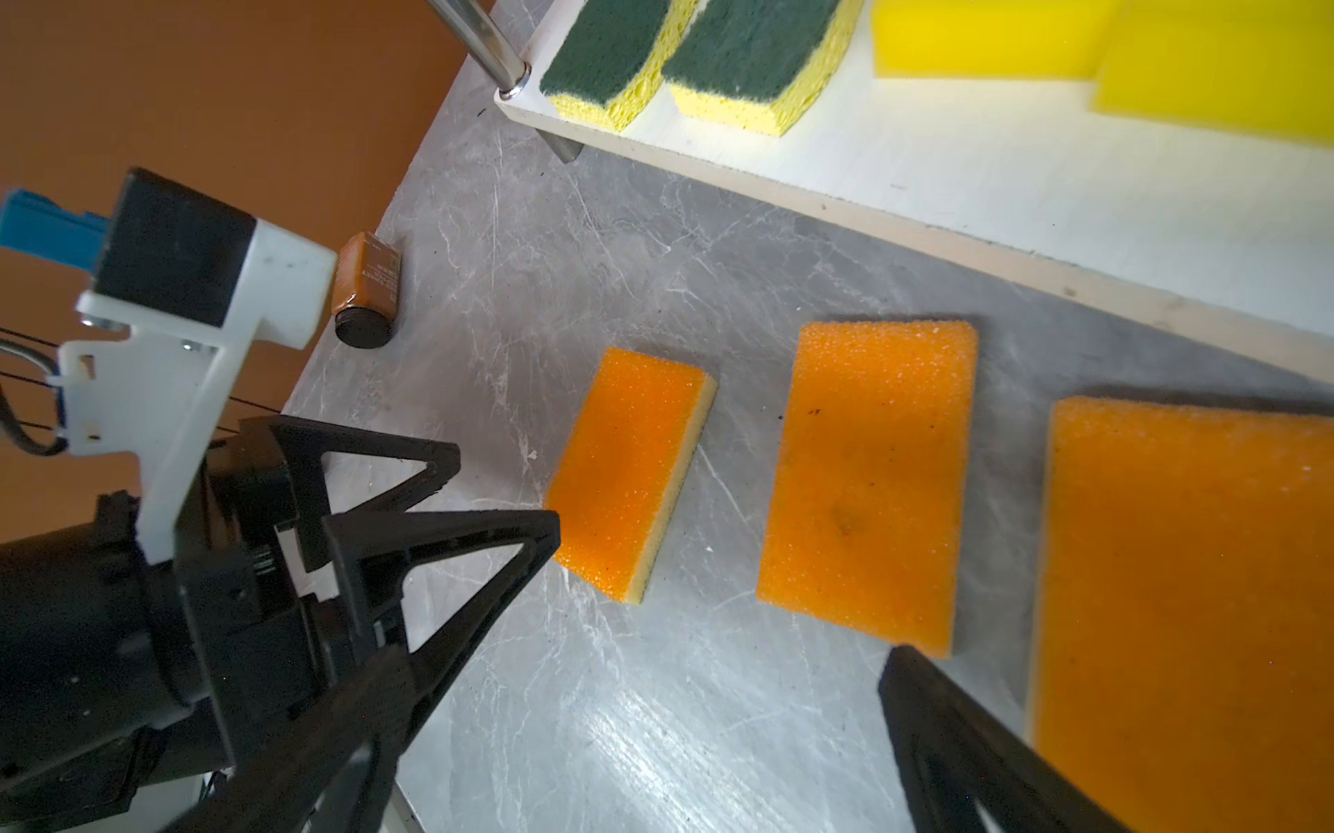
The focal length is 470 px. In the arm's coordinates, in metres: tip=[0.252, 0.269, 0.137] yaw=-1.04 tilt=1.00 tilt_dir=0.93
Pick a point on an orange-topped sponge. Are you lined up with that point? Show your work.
Orange-topped sponge: at (859, 562)
Going straight down, the gripper lands at: (802, 645)
Error right in the picture ≈ 0.030 m
Error up in the picture ≈ 0.027 m
Picture right, in the arm's axes = (cos(yaw), sin(yaw)) = (cos(-1.04), sin(-1.04)) = (0.506, -0.862)
Picture up, in the arm's axes = (-sin(yaw), cos(yaw)) = (0.862, 0.506)
Move = error right × picture right + error up × picture up = 0.030 × (0.506, -0.862) + 0.027 × (0.862, 0.506) = (0.038, -0.012) m
Target = tip + move = (0.252, 0.269) + (0.038, -0.012) = (0.290, 0.257) m
Length of the move = √(0.038² + (-0.012)²) = 0.040 m
Lined up (within 0.02 m)? 0.040 ≥ 0.02, so no
